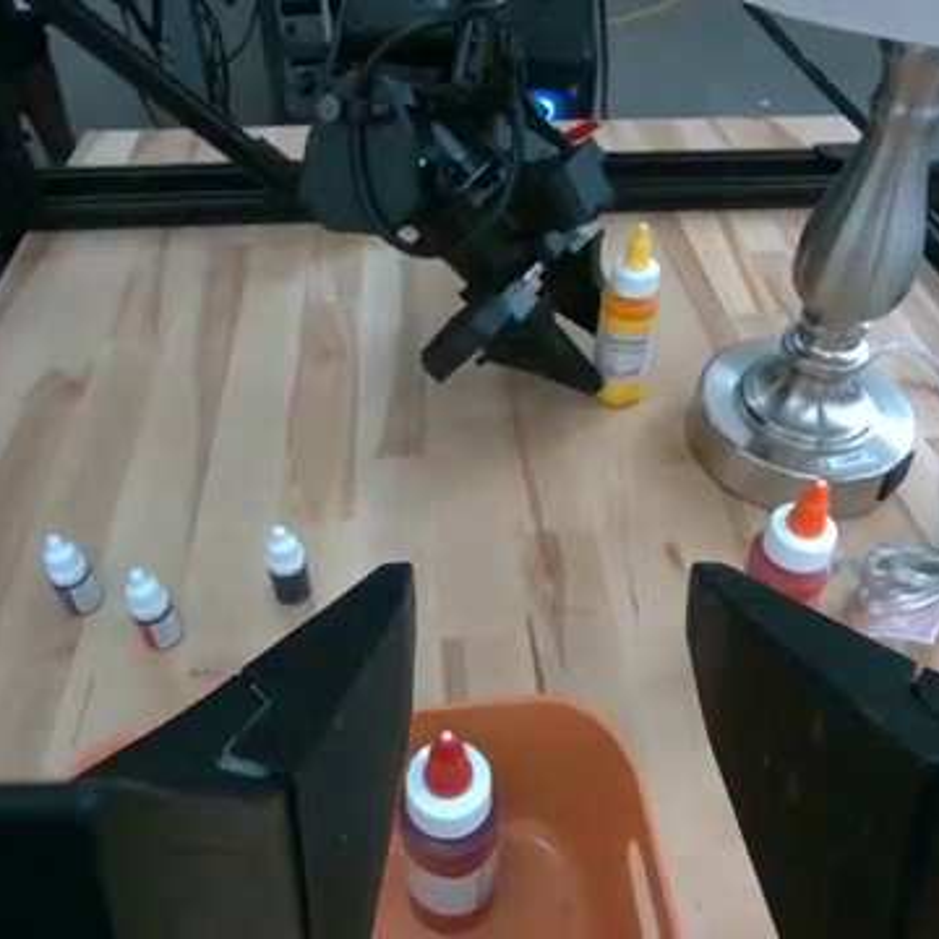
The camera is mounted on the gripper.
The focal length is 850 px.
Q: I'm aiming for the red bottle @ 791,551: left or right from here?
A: Right, as far as I can tell.
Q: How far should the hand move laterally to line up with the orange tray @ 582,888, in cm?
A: 2.6 centimeters right, roughly.
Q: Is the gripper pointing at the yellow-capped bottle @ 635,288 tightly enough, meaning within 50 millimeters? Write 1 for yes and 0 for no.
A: 0
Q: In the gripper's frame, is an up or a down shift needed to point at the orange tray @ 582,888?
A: It's down in the gripper's frame.
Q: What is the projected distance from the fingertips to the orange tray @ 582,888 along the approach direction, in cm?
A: Looks like 15.4 centimeters.
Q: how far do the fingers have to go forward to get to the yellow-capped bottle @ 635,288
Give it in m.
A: That'd be 0.392 meters.
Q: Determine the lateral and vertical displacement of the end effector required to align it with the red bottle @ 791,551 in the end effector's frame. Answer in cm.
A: You'd move 11.2 centimeters right and 9.8 centimeters down.
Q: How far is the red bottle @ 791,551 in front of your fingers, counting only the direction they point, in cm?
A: 21.4 centimeters or so.
